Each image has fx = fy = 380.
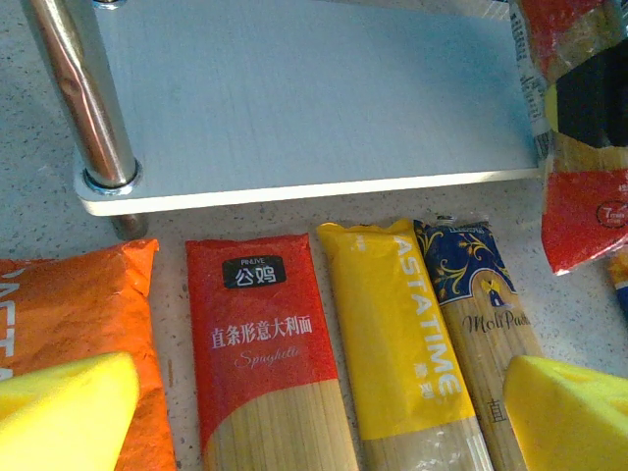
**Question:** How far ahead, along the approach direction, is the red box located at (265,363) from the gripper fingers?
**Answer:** 9.8 centimeters

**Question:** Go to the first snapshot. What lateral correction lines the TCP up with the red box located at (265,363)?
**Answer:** left by 3.2 centimeters

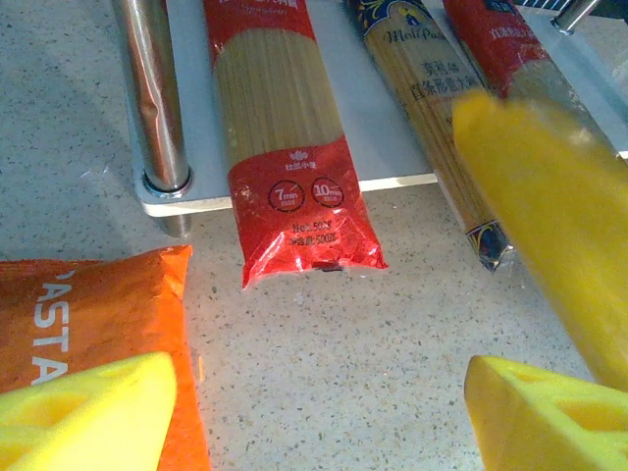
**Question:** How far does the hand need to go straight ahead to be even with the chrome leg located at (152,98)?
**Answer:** 10.9 centimeters

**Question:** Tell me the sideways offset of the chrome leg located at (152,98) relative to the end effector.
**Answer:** left by 7.5 centimeters

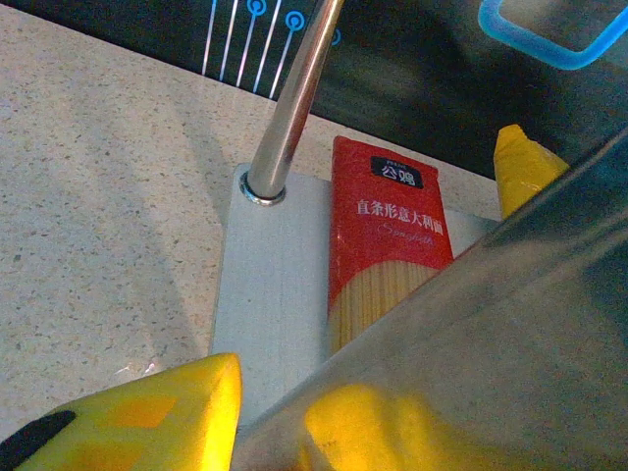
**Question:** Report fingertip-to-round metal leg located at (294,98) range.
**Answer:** 13.7 centimeters

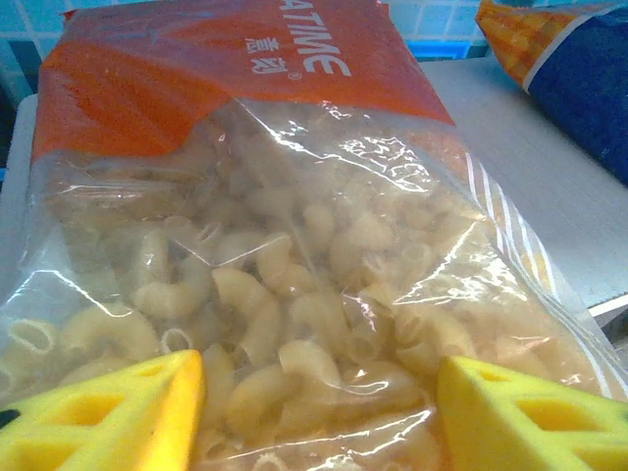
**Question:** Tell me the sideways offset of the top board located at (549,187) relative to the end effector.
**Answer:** right by 11.8 centimeters

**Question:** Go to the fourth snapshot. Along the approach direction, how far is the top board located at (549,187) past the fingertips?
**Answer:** 11.9 centimeters

